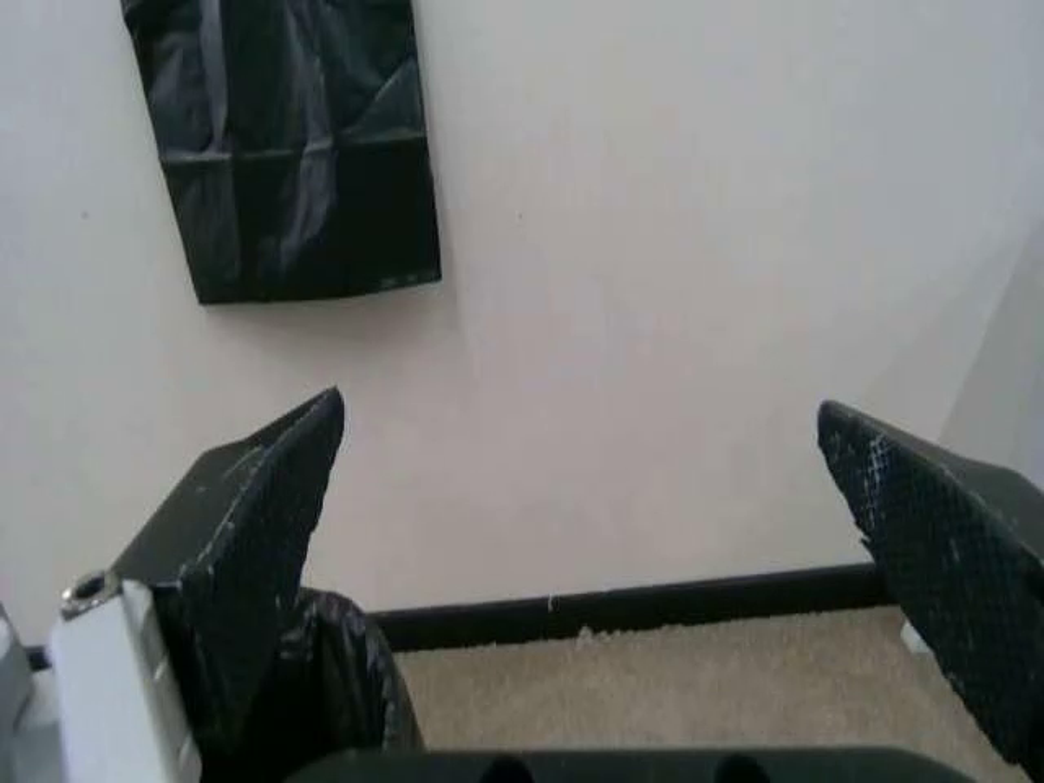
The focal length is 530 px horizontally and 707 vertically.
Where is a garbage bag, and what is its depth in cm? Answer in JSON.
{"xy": [287, 110], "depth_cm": 53.5}
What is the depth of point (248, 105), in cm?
53.9
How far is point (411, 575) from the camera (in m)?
0.742
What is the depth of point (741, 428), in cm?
66.1
